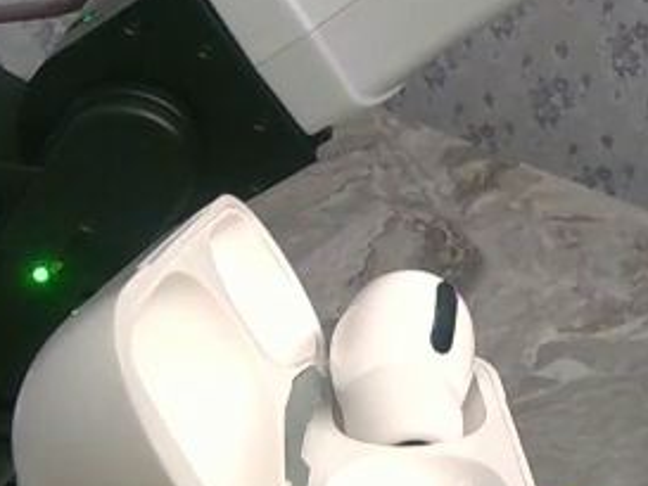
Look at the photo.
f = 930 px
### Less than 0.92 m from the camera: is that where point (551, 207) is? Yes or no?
Yes

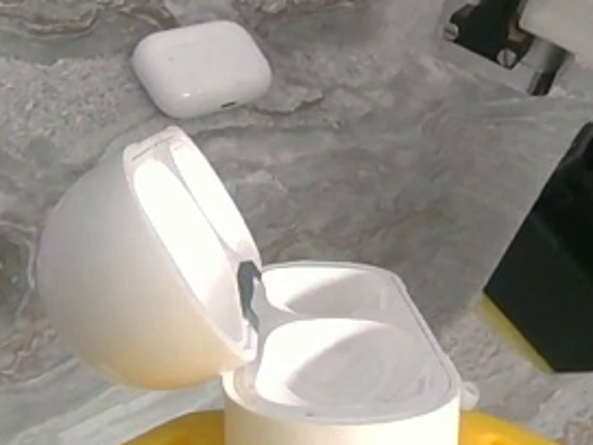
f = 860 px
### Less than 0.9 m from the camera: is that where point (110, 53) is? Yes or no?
Yes

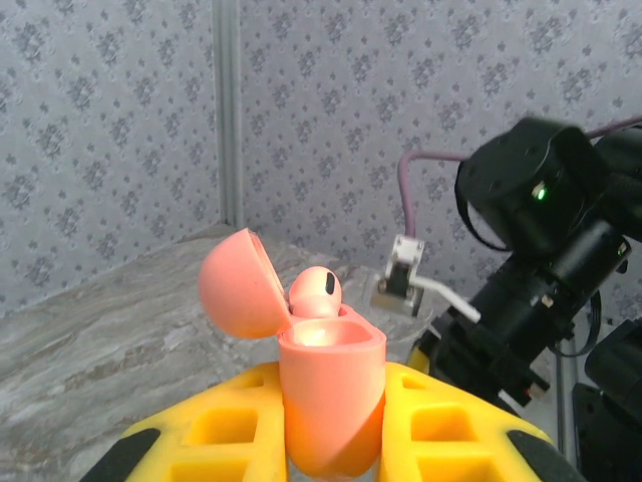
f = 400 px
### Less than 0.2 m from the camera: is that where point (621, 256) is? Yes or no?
No

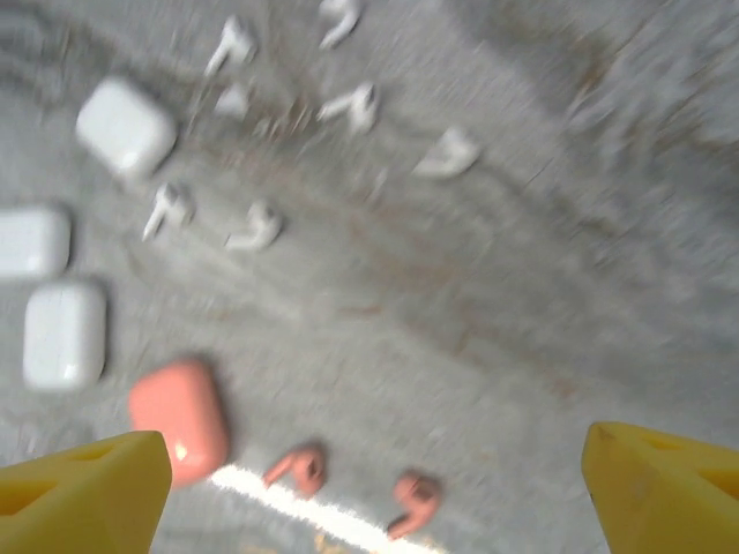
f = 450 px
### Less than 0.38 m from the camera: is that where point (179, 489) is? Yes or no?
Yes

